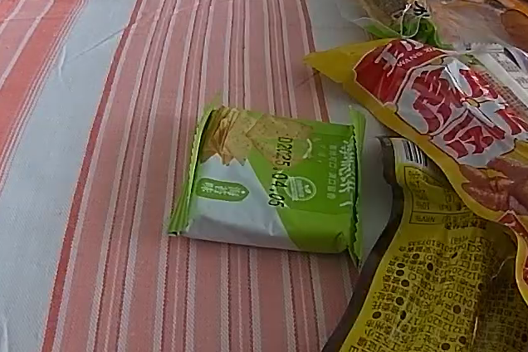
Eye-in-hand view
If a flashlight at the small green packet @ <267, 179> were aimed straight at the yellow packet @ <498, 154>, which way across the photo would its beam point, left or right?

right

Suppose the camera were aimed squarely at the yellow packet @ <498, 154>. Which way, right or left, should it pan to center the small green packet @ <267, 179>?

left

